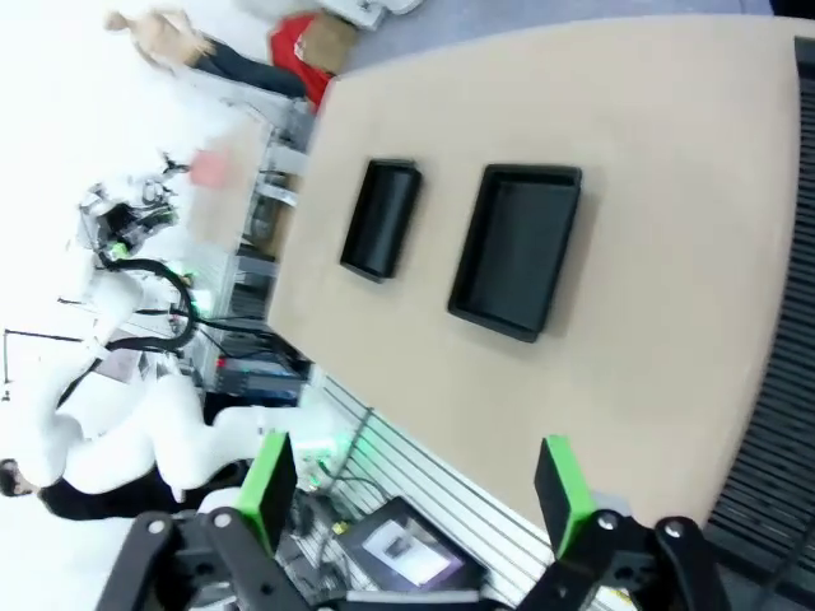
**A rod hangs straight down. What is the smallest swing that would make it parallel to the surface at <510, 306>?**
approx. 88 deg

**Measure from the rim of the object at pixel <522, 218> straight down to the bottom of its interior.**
approx. 2.9 cm

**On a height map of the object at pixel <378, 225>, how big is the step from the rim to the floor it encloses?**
approx. 2.8 cm

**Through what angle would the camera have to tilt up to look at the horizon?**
approx. 40 deg

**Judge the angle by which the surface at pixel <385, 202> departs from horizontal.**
approx. 3 deg

